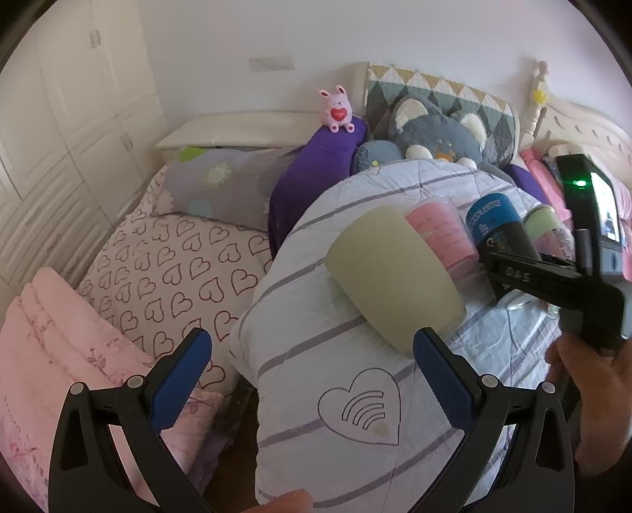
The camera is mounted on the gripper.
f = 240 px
Measured from the camera, point [351, 450] is 136 millimeters away.
The distance from the camera to the heart-print sheet at [174, 268] is 780 millimeters.
For point [151, 268] versus the purple pillow at [312, 174], closer to the camera is the purple pillow at [312, 174].
The photo places the cream cup at [391, 276] at a depth of 164 millimeters.
The distance between the lens and the pink cup at [441, 233] is 200 millimeters.
